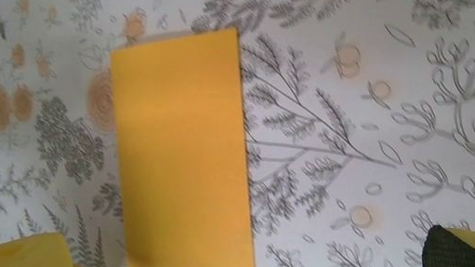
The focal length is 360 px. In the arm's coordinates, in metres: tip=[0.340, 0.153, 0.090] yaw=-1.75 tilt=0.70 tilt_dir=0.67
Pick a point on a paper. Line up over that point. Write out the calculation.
Paper: at (185, 183)
Where the gripper would land: (343, 188)
Gap right in the picture ≈ -0.090 m
Gap up in the picture ≈ -0.006 m
Picture right, in the arm's axes = (cos(yaw), sin(yaw)) = (cos(-1.75), sin(-1.75)) = (-0.178, -0.984)
Picture up, in the arm's axes = (-sin(yaw), cos(yaw)) = (0.984, -0.178)
Move = gap right × picture right + gap up × picture up = -0.090 × (-0.178, -0.984) + (-0.006) × (0.984, -0.178) = (0.010, 0.090) m
New position = tip + move = (0.340, 0.153) + (0.010, 0.090) = (0.350, 0.243) m
Length of the move = √(0.010² + 0.090²) = 0.091 m
Lined up to begin with (within 0.02 m)? 0.091 ≥ 0.02, so no
